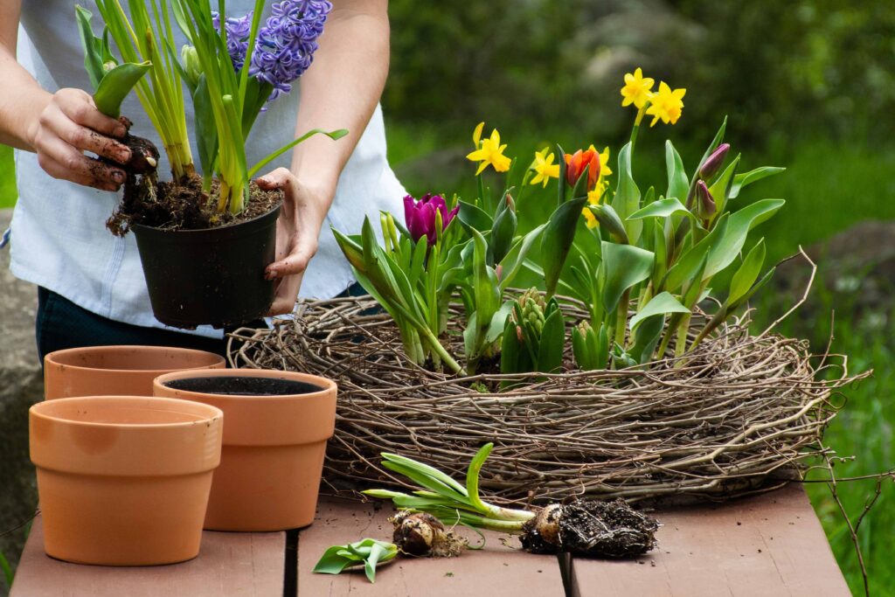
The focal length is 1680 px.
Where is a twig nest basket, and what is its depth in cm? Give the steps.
Pixel: (561, 413)
Edge pixels: (234, 364), (821, 432)
Size in pixels = √((821 - 234)² + (432 - 364)²) = 591 px
Physical size ≈ 49.8 cm
Distance from the camera = focal length × physical size / size in pixels = 1680 × 49.8 / 591 = 141.6 cm
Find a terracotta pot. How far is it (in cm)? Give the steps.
Pixel: (123, 476)
Edge pixels: (38, 482), (217, 465)
Size in pixels = √((217 - 38)² + (482 - 465)²) = 180 px
Physical size ≈ 13.2 cm
Distance from the camera = focal length × physical size / size in pixels = 1680 × 13.2 / 180 = 123.2 cm
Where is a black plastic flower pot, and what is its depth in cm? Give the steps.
Pixel: (209, 272)
Edge pixels: (146, 279), (273, 260)
Size in pixels = √((273 - 146)² + (279 - 260)²) = 128 px
Physical size ≈ 11.1 cm
Distance from the camera = focal length × physical size / size in pixels = 1680 × 11.1 / 128 = 145.7 cm
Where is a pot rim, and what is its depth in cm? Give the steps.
Pixel: (160, 401)
Edge pixels: (30, 410), (223, 413)
Size in pixels = √((223 - 30)² + (413 - 410)²) = 193 px
Physical size ≈ 14.5 cm
Distance from the camera = focal length × physical size / size in pixels = 1680 × 14.5 / 193 = 126.2 cm
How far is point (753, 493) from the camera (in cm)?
144.1
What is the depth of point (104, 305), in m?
1.763
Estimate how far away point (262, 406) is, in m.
1.300
